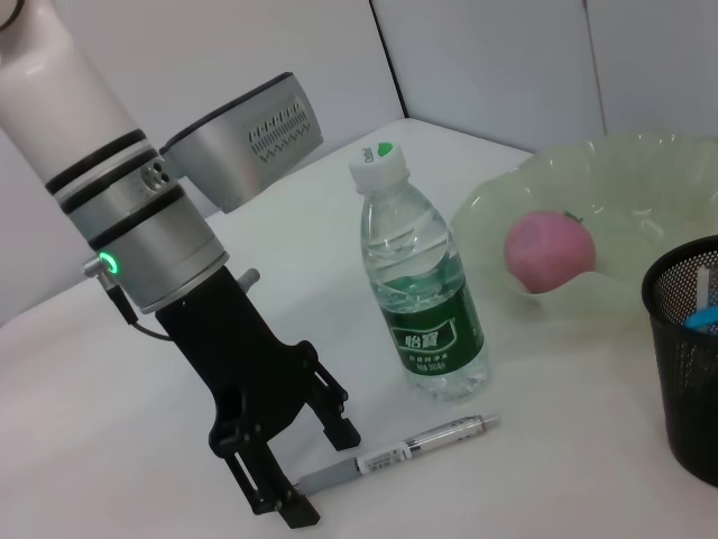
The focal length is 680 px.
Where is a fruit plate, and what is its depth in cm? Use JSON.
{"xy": [642, 190], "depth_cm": 56.5}
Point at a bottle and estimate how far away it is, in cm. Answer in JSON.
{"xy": [412, 263], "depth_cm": 40.7}
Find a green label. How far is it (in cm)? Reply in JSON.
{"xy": [438, 339], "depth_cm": 43.0}
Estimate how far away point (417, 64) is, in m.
0.873
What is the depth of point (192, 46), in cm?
82.7
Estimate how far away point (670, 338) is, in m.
0.315
